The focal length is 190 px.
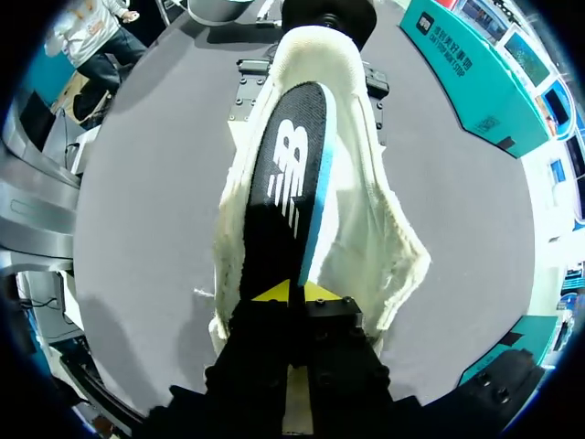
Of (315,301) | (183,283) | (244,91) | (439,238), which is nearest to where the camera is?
(315,301)

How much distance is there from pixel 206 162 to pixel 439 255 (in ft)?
0.874

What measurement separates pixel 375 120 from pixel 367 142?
68 millimetres

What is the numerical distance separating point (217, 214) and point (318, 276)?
10.4 cm

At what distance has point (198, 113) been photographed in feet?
0.607

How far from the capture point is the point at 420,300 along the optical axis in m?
0.158

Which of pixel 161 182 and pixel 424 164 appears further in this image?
pixel 424 164

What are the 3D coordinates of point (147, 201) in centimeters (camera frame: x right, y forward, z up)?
(-15.8, 16.2, 0.9)

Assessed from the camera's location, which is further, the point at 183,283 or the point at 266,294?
the point at 183,283

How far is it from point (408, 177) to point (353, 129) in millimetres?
124

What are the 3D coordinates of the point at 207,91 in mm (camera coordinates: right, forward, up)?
(-113, 192, 149)

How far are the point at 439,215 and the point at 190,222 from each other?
10.29 inches

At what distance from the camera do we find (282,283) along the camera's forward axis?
0.103 meters

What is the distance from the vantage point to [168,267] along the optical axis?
151mm

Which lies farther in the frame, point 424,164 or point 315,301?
point 424,164

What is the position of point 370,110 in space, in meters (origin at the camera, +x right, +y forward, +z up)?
(0.039, 0.087, 0.052)

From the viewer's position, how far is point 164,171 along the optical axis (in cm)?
16.9

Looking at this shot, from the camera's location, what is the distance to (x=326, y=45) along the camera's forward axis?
0.068 metres

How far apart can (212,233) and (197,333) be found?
0.101m

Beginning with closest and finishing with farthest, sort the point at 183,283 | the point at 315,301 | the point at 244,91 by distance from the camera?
the point at 315,301, the point at 244,91, the point at 183,283

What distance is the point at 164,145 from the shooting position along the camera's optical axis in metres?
0.175

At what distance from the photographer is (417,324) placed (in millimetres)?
152

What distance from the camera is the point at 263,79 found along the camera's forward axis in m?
0.129
